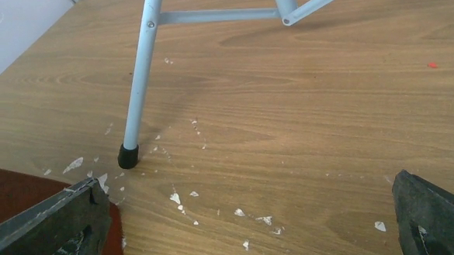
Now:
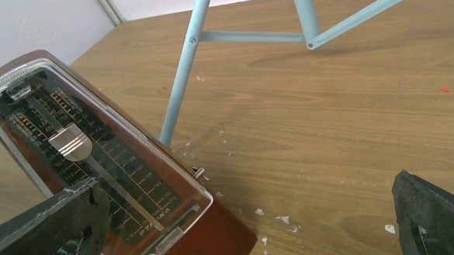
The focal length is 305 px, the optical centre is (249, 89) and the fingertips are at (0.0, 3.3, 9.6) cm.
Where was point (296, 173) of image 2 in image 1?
[276, 166]
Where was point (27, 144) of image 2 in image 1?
out of view
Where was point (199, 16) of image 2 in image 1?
out of view
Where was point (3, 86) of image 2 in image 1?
out of view
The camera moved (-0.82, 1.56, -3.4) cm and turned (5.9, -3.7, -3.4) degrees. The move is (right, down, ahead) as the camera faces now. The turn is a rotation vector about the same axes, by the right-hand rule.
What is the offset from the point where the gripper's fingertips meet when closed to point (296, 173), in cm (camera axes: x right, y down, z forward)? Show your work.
Same point in image 1: (276, 166)
Lens distortion: small
With the camera's turn undone = (276, 166) rotated by (-5.9, 3.7, 3.4) degrees = (291, 203)
Disparity in y = 203 − 173 = 30 px
Pixels from centre = 203 − 89 = 114 px
Depth = (focal length × move down − pixels from centre × move ahead) / disparity = (305 × 1.56 − 114 × (-3.4)) / 30 = (475.8 − (-387.6)) / 30 = 863.4 / 30 = 28.8 cm
Right of the camera = (x − centre x) × depth / focal length = (296 − 249) × 28.8 / 305 = 4.4 cm
Down from the camera = (y − centre y) × depth / focal length = (173 − 89) × 28.8 / 305 = 7.9 cm
Offset = (right, down, depth) − fingertips = (4.4, 7.9, 28.8) − (0.0, 3.3, 9.6) = (4.4, 4.6, 19.2) cm
If I closed now, would that point be between the fingertips? no
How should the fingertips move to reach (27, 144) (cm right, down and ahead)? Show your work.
Same point in image 1: out of view, so can't triangulate
Depth by eye ≈ 15.1 cm
Right of the camera ≈ -11.2 cm
Down from the camera ≈ 2.8 cm
Offset = (right, down, depth) − fingertips = (-11.2, 2.8, 15.1) − (0.0, 3.3, 9.6) = (-11.2, -0.5, 5.5) cm
If I closed now, would that point be between the fingertips? no
